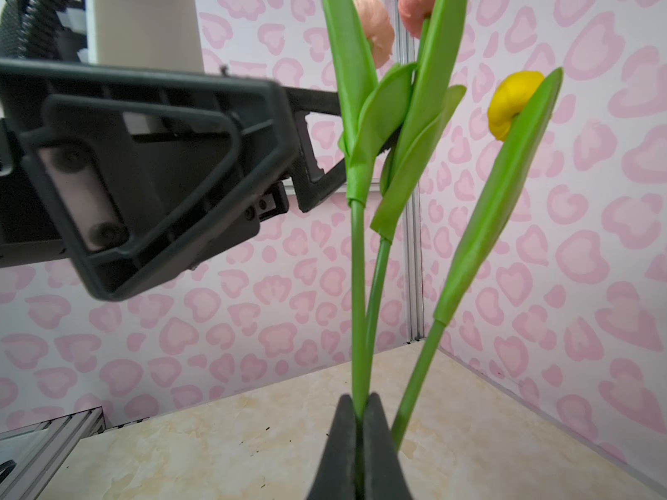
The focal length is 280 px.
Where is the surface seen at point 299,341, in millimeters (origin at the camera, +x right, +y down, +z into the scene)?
(-80, 213, 706)

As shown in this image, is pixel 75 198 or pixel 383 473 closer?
pixel 383 473

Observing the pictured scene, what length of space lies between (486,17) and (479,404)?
0.654 m

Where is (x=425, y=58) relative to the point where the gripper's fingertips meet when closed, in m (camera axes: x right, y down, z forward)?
(0.025, -0.113, 0.002)

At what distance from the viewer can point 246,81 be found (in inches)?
2.47

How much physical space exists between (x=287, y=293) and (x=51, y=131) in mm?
625

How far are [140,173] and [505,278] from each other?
1.856ft

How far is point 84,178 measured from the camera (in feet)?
0.288

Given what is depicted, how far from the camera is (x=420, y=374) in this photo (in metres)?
0.098

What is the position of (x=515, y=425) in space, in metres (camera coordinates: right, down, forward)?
(0.282, 0.254, 0.409)

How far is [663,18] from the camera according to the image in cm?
28.3

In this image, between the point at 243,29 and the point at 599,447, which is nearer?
the point at 599,447

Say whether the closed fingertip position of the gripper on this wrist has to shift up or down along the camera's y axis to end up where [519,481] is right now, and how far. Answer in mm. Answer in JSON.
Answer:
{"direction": "down", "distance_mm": 217}

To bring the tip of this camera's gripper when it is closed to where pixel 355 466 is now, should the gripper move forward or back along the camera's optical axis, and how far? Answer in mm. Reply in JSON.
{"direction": "back", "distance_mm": 23}

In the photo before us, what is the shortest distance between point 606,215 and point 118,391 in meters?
0.893

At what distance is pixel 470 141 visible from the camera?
1.817ft

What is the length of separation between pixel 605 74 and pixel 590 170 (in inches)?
4.44

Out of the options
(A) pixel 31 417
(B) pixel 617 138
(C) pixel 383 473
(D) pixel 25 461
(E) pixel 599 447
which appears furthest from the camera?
(A) pixel 31 417

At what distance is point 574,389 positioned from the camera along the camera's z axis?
39.9cm

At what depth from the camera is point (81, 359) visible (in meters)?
0.582

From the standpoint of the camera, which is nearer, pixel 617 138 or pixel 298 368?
pixel 617 138

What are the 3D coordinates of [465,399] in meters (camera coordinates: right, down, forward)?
(0.235, 0.249, 0.478)

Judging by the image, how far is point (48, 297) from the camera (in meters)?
0.560

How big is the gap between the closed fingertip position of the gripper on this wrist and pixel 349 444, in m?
0.023

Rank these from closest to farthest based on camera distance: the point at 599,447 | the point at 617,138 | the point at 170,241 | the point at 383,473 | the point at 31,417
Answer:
the point at 383,473
the point at 170,241
the point at 617,138
the point at 599,447
the point at 31,417

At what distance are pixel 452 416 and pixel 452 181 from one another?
1.449 feet

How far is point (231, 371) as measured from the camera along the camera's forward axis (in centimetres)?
66.4
